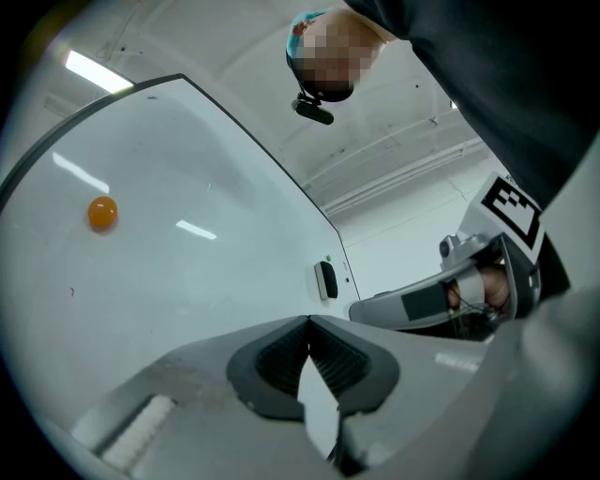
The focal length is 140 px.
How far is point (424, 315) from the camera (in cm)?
6.6
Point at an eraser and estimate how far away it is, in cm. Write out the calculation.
Location: (324, 278)
Edge pixels: (322, 261), (330, 298)
Apparent size = sqrt((330 - 322)^2 + (298 - 261)^2) = 38 px
True size ≈ 11.3 cm
Depth = focal length * true size / apparent size = 140 * 11.3 / 38 = 41.6 cm
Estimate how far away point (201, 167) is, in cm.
19.2
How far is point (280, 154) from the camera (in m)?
2.462
